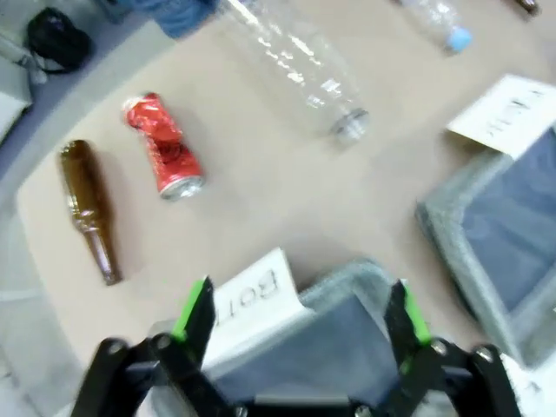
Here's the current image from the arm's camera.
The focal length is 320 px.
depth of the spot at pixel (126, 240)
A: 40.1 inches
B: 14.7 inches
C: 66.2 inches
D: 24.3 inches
B
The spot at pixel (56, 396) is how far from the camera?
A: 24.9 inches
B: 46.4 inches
B
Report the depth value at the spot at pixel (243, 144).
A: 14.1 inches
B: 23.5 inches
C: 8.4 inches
A
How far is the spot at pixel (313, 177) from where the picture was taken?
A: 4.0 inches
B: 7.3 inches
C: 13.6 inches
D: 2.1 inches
C
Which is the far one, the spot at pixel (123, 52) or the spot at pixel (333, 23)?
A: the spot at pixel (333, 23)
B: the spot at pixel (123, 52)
B
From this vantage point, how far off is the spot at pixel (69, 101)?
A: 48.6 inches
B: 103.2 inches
A
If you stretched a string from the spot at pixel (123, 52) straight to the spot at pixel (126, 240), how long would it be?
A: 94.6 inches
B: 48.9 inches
B
